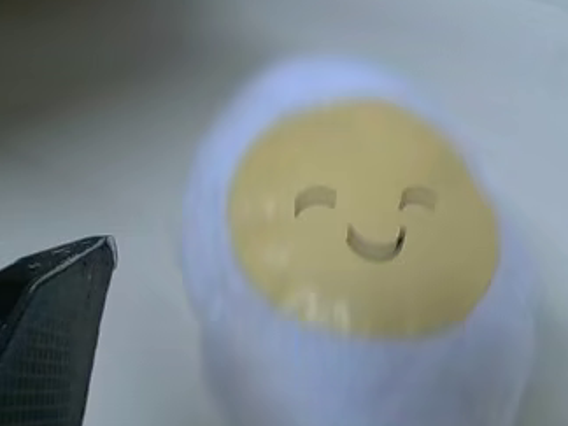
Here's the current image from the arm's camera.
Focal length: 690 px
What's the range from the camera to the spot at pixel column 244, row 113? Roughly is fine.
16 cm

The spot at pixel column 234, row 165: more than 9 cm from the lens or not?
yes

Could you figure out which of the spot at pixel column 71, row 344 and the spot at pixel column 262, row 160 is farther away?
the spot at pixel column 262, row 160

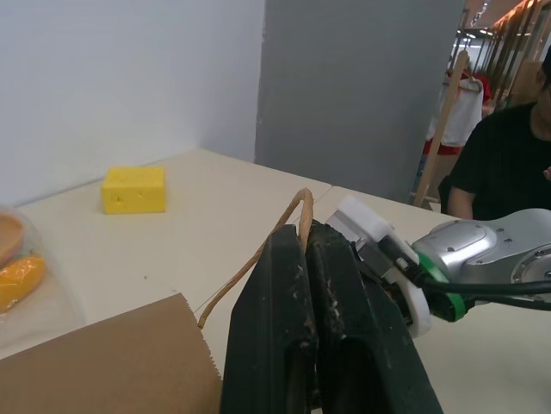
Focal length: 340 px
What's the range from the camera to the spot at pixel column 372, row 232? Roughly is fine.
21 cm

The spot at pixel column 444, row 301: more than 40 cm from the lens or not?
no

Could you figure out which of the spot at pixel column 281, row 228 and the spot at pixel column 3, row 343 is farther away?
the spot at pixel column 3, row 343

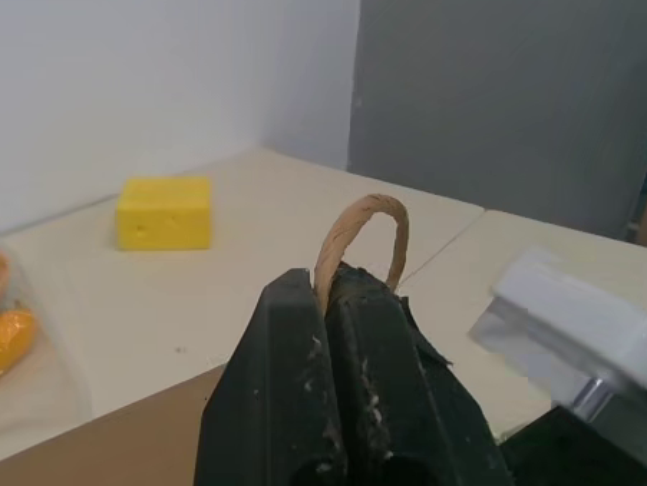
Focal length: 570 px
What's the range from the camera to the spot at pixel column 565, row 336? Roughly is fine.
12 cm

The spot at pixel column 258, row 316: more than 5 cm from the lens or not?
yes

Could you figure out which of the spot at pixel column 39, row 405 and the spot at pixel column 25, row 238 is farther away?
the spot at pixel column 25, row 238

